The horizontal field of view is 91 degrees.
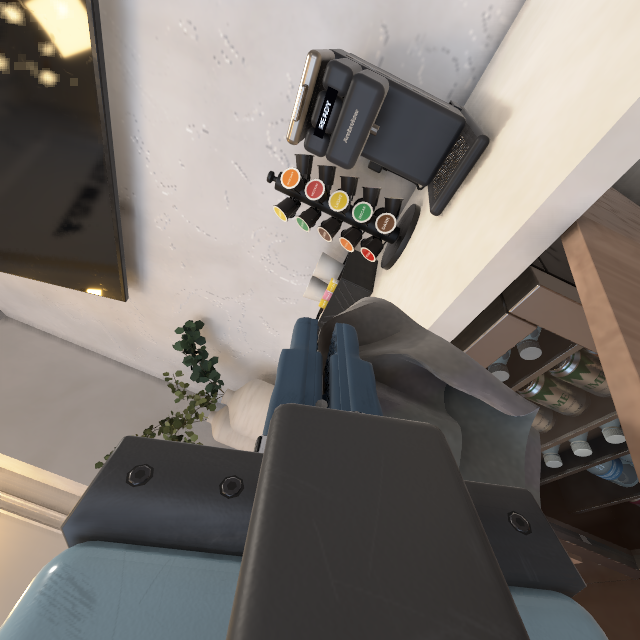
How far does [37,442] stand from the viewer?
4.875ft

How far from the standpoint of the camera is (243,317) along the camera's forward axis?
1.381 m

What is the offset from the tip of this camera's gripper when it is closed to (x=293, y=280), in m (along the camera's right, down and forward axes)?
(-0.102, -0.163, 1.029)

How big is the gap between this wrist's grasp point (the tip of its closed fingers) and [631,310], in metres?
0.240

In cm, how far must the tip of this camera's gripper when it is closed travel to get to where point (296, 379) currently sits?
5.1

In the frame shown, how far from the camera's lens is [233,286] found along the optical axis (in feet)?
4.186

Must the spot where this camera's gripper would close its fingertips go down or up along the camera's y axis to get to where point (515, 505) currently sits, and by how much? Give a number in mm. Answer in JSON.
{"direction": "down", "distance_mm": 29}

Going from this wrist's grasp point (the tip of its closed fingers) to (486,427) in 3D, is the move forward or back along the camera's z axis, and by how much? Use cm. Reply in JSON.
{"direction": "forward", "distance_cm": 1.9}

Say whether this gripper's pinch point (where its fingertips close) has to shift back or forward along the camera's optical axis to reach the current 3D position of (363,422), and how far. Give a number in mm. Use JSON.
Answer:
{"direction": "back", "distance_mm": 104}

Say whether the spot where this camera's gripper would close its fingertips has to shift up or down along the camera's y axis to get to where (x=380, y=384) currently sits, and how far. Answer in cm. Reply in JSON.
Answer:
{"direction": "down", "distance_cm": 2.3}

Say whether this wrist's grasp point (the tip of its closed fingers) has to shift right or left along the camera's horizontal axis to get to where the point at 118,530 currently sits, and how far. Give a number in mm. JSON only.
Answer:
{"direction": "left", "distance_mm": 35}

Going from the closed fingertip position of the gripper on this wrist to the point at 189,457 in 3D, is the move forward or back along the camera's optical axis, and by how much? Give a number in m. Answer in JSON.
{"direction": "back", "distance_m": 0.092}

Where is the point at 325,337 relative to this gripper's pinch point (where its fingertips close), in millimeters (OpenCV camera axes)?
(2, -3, 13)

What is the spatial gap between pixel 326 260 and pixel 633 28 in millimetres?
719

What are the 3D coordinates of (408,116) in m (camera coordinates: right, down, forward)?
(0.162, -0.374, 0.572)

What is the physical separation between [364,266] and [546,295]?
60.1cm

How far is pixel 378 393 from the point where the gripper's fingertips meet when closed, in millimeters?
38

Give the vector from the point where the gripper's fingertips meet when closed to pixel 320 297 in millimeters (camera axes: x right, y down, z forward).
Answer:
(1, -85, 852)

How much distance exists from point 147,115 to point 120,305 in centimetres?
93.2

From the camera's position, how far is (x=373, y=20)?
2.233ft
